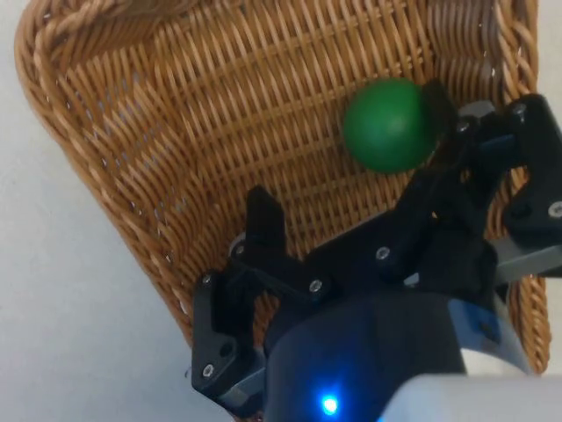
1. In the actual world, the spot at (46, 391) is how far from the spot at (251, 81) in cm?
About 30.3 cm
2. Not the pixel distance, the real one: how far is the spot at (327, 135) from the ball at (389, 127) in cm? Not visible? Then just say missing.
About 4.9 cm
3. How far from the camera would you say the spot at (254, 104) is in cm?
About 26.2 cm
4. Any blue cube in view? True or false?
False
